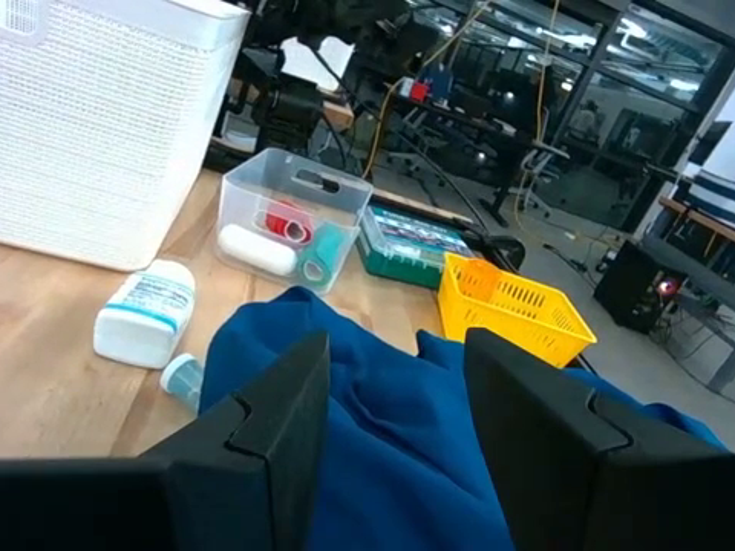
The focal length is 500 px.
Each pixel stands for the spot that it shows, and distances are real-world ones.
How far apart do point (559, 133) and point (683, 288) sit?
2.138 metres

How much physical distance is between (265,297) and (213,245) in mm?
98

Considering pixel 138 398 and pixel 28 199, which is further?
pixel 28 199

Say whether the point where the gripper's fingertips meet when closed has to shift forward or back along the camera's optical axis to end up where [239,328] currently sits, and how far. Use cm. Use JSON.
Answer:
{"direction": "forward", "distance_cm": 16.9}

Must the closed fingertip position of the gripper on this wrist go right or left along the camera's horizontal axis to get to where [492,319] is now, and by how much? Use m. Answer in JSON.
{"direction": "right", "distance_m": 0.114}

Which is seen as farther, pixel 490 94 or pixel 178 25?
pixel 490 94

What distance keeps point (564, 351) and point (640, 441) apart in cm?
48.1

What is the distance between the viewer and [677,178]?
348.0 centimetres

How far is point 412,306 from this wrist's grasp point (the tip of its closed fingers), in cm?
44.7

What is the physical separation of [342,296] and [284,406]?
17.60 inches

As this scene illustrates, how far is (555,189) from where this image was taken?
4950mm

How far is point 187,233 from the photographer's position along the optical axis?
1.694ft

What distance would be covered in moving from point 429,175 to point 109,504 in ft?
15.697

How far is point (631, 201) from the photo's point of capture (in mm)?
4948

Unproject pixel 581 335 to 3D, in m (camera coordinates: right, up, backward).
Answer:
(0.216, -0.061, -0.506)

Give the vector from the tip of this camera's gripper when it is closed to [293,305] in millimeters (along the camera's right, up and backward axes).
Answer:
(-55, 0, -203)

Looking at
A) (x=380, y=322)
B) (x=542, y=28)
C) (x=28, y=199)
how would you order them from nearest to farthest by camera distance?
(x=28, y=199) → (x=380, y=322) → (x=542, y=28)

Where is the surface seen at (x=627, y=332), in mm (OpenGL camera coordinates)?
(1625, -361, -3137)

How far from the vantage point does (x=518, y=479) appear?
3.19 inches

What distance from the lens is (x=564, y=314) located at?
22.25 inches

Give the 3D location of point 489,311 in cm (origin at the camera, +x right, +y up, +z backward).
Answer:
(11.9, -3.5, -48.9)

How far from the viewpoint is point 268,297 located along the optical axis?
18.16 inches

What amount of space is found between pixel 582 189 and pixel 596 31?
1.421 m

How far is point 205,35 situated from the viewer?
0.327 meters

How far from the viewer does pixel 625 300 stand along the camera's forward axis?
323.7 centimetres

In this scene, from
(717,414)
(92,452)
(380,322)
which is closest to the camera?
(92,452)

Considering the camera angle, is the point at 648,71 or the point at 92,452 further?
the point at 648,71
